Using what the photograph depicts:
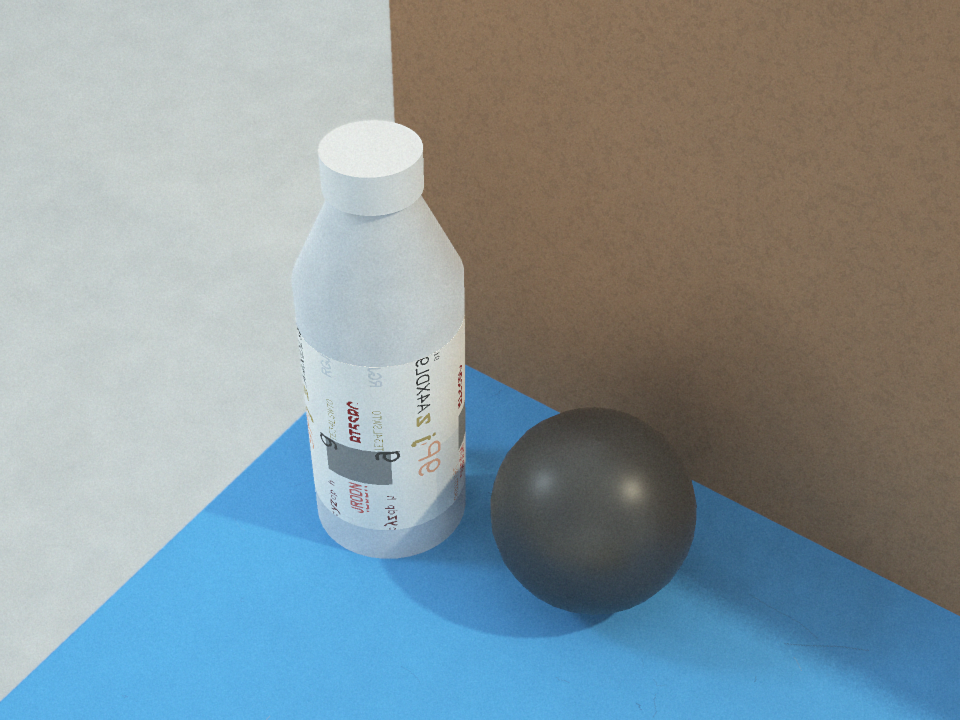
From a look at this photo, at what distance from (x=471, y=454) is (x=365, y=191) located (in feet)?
0.502

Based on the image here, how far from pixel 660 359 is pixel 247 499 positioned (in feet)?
0.512

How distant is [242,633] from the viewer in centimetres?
44.2

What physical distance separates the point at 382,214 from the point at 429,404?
69 millimetres

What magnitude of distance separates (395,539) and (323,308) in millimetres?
99

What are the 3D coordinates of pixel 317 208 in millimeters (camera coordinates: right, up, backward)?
(-235, 219, -1952)

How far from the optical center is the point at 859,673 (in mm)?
431

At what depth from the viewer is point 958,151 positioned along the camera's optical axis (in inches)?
14.04

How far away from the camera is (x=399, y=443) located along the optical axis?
429mm

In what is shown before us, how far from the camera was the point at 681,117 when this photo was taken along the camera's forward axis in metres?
0.407

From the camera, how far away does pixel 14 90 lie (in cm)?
219.4

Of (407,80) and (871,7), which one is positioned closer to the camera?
(871,7)

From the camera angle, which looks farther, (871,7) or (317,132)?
(317,132)

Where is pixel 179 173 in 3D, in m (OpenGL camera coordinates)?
(-0.449, 0.279, -2.017)

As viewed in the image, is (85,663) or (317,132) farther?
(317,132)

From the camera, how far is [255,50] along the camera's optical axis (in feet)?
7.527

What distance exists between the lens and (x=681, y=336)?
0.457 meters
